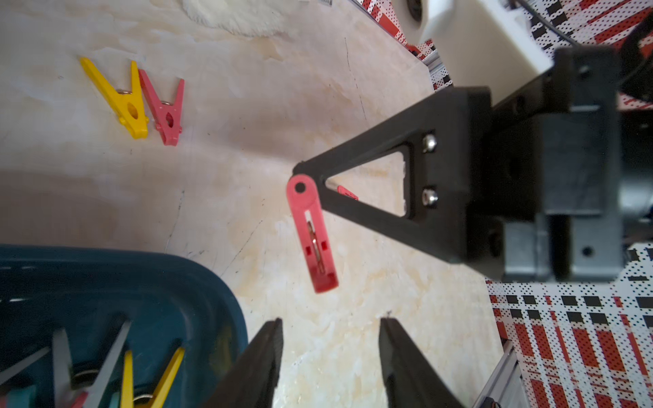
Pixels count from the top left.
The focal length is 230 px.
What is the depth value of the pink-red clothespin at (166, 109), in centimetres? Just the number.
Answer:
17.3
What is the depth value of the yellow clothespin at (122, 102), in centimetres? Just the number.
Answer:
15.6
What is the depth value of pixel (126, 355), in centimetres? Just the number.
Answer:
13.0
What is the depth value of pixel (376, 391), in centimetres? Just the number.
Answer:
25.3
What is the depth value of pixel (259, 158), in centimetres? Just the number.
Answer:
22.9
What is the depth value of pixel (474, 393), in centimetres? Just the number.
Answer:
38.5
